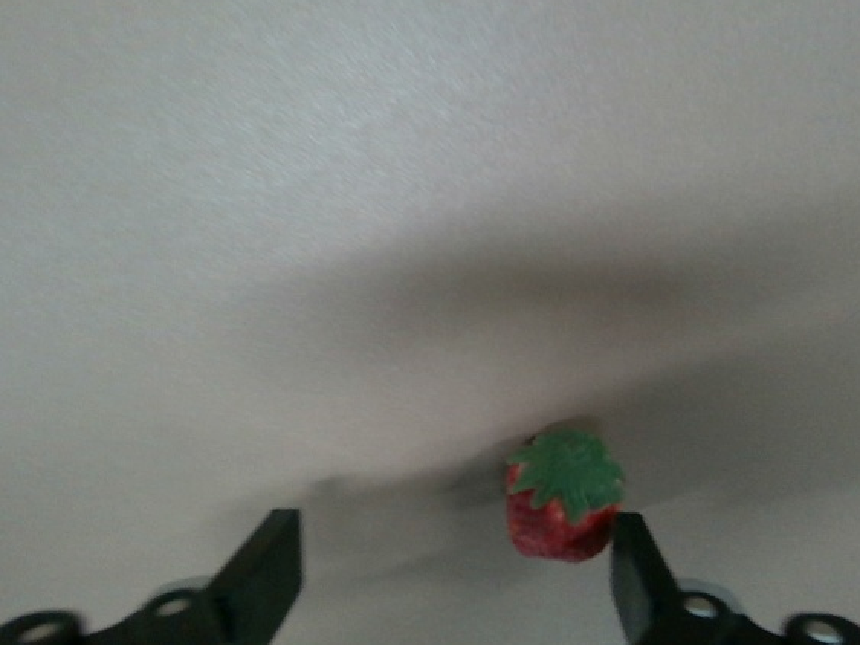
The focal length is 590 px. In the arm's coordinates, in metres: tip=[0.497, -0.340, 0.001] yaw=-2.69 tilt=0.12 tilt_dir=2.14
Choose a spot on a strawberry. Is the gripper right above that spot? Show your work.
Strawberry: at (564, 492)
Spot straight below the gripper: (457, 518)
Gap right in the picture ≈ 0.028 m
Gap up in the picture ≈ 0.019 m
Picture right, in the arm's axes = (cos(yaw), sin(yaw)) = (cos(-2.69), sin(-2.69)) = (-0.900, -0.436)
Picture up, in the arm's axes = (-sin(yaw), cos(yaw)) = (0.436, -0.900)
Move = gap right · picture right + gap up · picture up = 0.028 · (-0.900, -0.436) + 0.019 · (0.436, -0.900) = (-0.017, -0.029) m
New position = tip + move = (0.497, -0.340) + (-0.017, -0.029) = (0.480, -0.369) m
Distance to move = √((-0.017)² + (-0.029)²) = 0.034 m
Lined up (within 0.02 m)? 0.034 ≥ 0.02, so no
